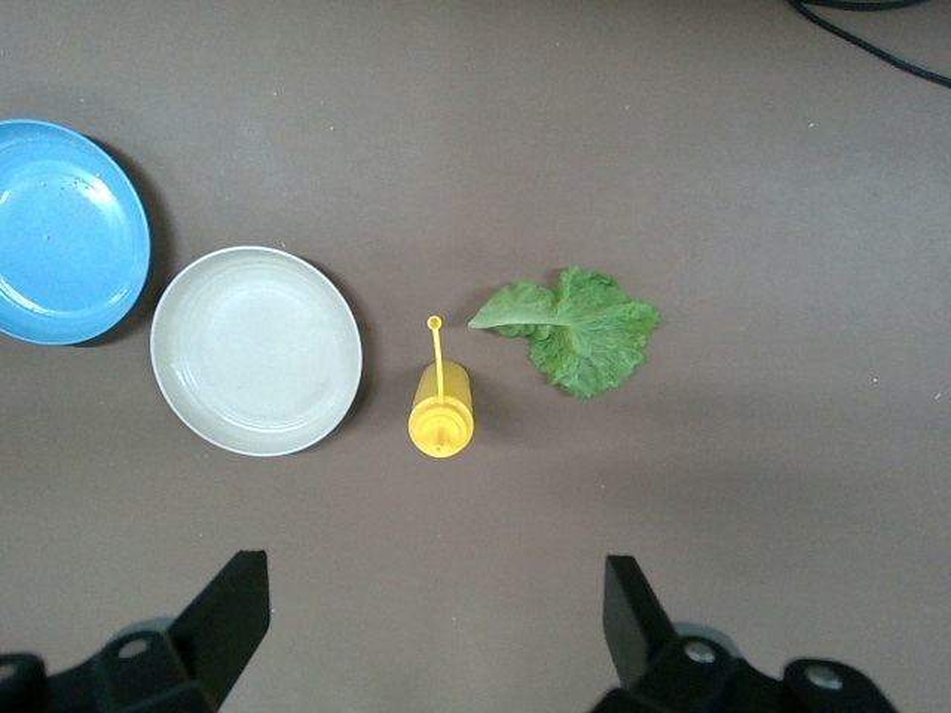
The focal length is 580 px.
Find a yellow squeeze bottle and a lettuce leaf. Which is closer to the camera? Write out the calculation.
Yellow squeeze bottle: pixel (440, 416), depth ≈ 41.0 cm
Lettuce leaf: pixel (586, 330), depth ≈ 53.1 cm
Comparison: 41.0 < 53.1
Closer: yellow squeeze bottle
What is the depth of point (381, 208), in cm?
53.0
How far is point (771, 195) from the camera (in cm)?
52.4
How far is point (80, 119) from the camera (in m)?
0.517
